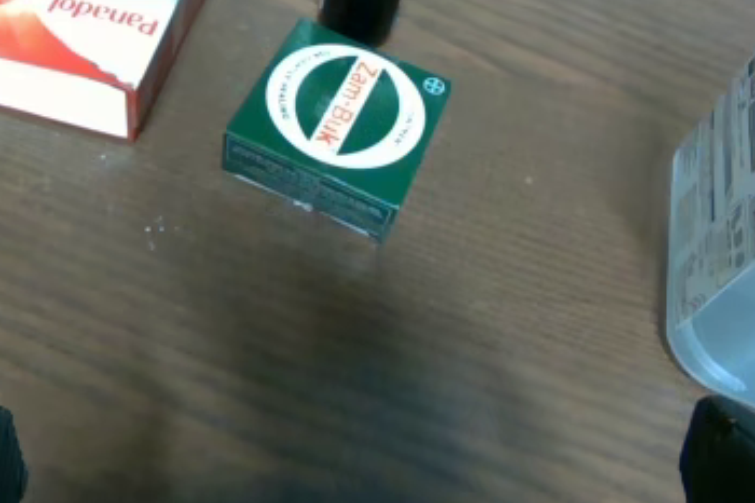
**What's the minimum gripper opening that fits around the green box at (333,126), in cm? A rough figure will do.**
6 centimetres

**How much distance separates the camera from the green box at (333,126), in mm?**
236 millimetres

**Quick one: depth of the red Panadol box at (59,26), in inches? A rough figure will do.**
9 inches

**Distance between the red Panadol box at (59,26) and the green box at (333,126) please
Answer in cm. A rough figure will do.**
10 centimetres

